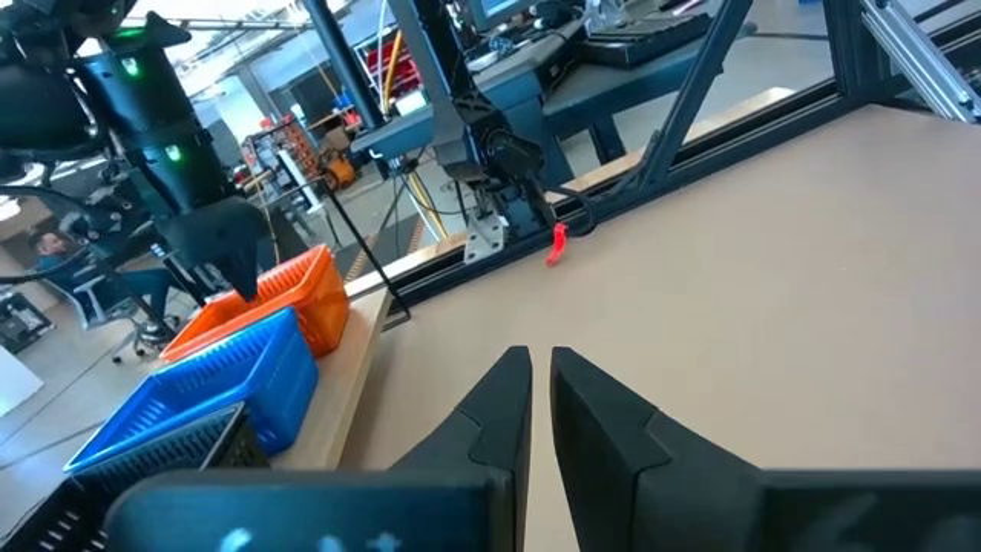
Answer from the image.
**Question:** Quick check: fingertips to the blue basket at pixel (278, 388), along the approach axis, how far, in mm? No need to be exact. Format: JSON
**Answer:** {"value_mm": 218}

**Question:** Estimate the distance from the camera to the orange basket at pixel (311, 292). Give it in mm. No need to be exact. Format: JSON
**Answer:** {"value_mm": 451}

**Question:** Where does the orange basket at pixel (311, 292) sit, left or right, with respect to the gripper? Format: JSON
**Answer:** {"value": "left"}

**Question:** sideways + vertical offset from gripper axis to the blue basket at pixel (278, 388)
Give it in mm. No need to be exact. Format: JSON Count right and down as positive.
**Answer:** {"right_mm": -171, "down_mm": 143}

